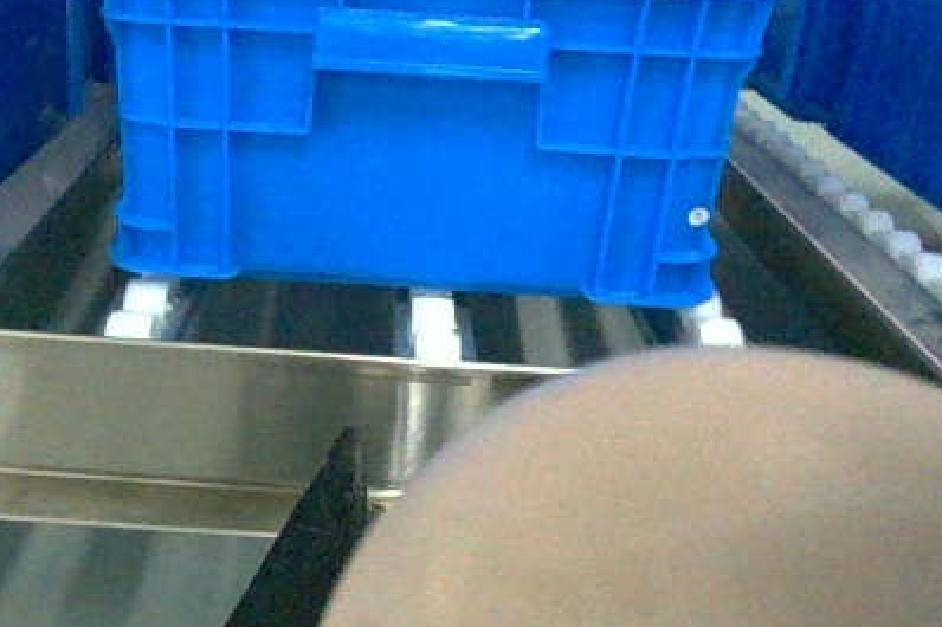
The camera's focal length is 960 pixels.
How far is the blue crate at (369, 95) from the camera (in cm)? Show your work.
Actual size ≈ 29.1 cm
Opposite edges: (118, 80), (733, 117)
Size in the image = √((733 − 118)² + (117 − 80)²) = 616 px
Distance = focal length × actual size / size in the image = 960 × 29.1 / 616 = 45.4 cm
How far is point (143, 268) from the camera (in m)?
0.49
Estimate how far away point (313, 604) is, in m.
0.09
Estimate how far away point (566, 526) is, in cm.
7.2
